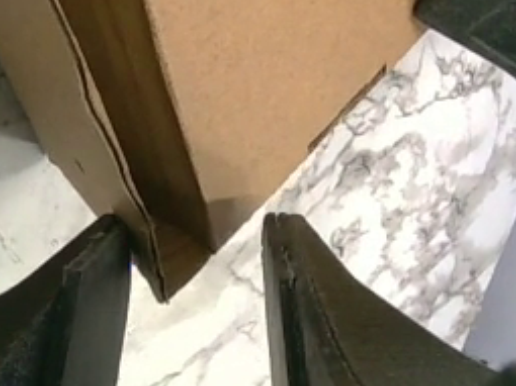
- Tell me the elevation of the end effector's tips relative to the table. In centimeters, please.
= 4.8
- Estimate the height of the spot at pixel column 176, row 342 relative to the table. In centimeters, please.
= 0.0
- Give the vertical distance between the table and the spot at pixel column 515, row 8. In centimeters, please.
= 7.2
